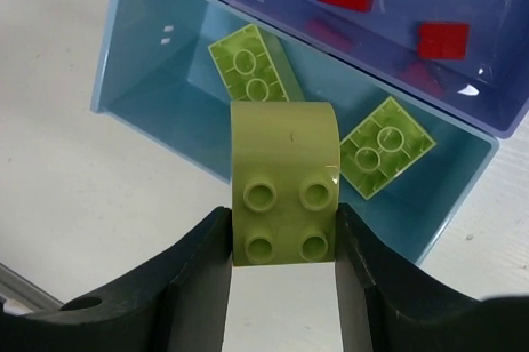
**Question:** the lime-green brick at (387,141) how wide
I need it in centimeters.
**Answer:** Maybe 3.1 centimeters.

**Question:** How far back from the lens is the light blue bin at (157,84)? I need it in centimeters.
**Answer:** It's about 24.7 centimeters away.

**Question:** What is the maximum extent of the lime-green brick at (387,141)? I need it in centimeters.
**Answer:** My estimate is 4.6 centimeters.

